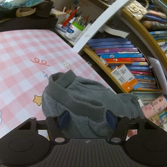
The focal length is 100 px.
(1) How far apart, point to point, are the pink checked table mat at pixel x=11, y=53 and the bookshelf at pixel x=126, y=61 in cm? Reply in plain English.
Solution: The pink checked table mat at pixel x=11, y=53 and the bookshelf at pixel x=126, y=61 are 51.2 cm apart.
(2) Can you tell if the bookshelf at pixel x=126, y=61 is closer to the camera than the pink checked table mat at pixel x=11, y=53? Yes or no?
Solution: no
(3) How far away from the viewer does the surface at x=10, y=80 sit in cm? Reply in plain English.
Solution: The camera sees the surface at x=10, y=80 at a depth of 16.5 cm.
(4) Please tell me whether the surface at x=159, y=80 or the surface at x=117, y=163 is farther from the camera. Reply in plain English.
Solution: Measured from the camera, the farther of the surface at x=159, y=80 and the surface at x=117, y=163 is the surface at x=159, y=80.
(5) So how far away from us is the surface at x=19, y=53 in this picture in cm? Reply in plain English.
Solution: Looking through the camera, the surface at x=19, y=53 is about 22.3 cm away.
